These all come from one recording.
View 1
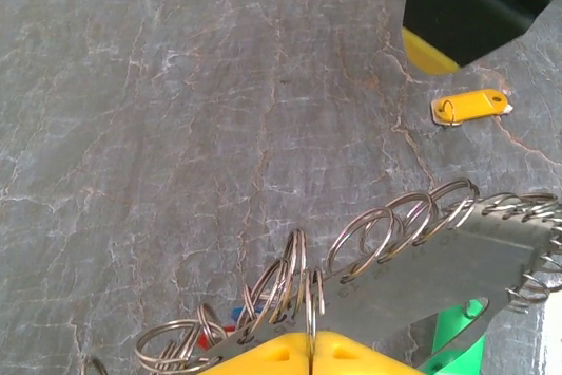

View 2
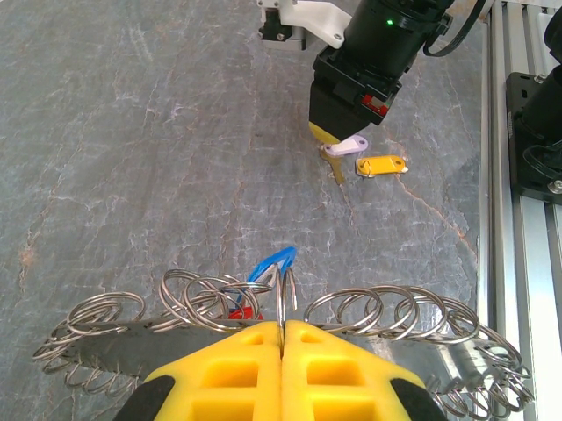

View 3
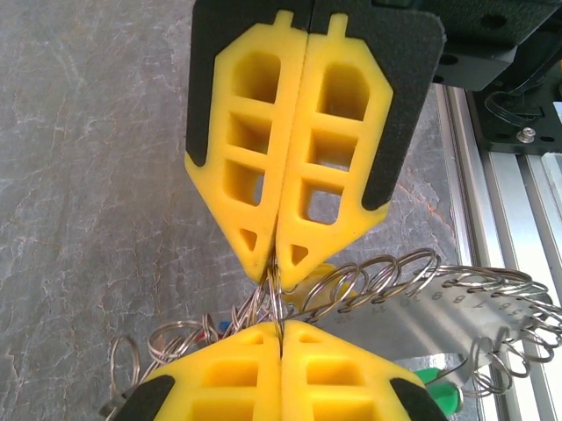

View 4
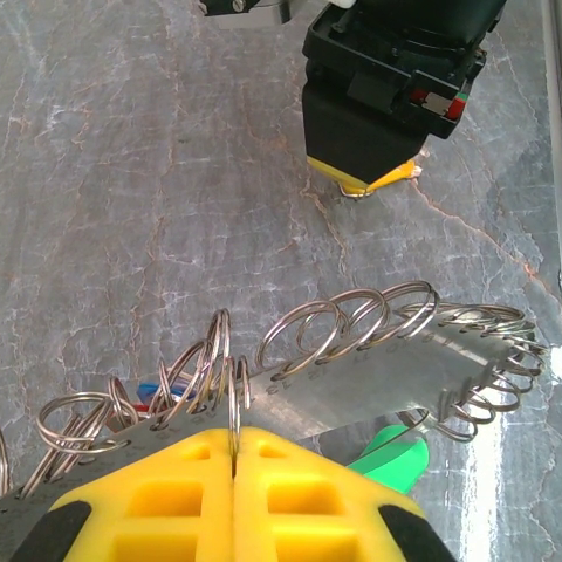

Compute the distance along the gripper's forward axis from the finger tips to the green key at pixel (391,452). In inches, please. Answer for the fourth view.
Roughly 2.5 inches.
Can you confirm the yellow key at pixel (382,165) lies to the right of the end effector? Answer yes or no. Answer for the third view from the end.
Yes
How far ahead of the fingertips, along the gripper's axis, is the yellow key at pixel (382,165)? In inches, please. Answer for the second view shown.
10.4 inches.
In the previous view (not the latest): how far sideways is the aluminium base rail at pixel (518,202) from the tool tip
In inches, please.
Maybe 7.3 inches right.
